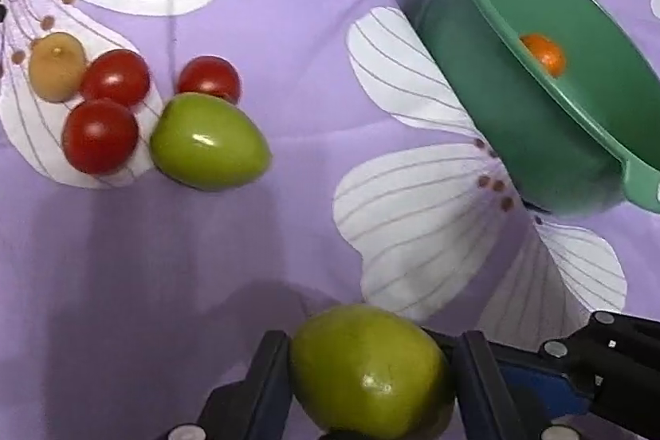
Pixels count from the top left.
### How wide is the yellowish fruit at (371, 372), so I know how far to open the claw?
Roughly 3.6 cm.

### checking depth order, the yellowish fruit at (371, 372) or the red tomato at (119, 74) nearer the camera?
That would be the yellowish fruit.

